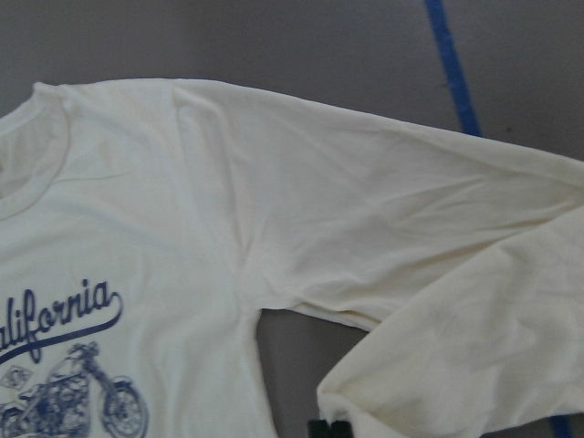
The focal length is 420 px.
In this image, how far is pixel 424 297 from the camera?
22.7 cm

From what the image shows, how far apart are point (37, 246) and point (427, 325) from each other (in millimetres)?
329

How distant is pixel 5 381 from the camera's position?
372 millimetres

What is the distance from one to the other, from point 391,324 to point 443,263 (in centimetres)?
7.7

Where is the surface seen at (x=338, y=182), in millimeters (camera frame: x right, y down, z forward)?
(31, -24, 292)

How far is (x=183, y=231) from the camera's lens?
1.061 feet

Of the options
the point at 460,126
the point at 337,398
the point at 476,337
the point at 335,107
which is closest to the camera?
the point at 337,398

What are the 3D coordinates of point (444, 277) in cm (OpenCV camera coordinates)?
(8.4, 3.3, 23.3)

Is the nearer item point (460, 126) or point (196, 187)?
point (460, 126)

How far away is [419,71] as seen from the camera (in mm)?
276

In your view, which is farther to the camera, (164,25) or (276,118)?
(164,25)

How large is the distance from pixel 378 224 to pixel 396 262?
2.7 centimetres

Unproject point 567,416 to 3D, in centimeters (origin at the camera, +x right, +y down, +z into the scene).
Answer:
(16.4, 11.9, 25.1)

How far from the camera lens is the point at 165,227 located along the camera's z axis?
0.327 meters

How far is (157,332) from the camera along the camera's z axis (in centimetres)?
32.9

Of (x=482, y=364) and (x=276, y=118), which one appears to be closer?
(x=482, y=364)

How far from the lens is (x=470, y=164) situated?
0.267 m

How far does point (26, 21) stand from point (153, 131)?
172 mm

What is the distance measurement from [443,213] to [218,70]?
0.193m

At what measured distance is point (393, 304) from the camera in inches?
10.97

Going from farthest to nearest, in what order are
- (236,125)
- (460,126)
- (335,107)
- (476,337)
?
(236,125)
(335,107)
(460,126)
(476,337)

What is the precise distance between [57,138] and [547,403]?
0.407 m

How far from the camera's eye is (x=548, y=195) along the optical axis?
255 millimetres
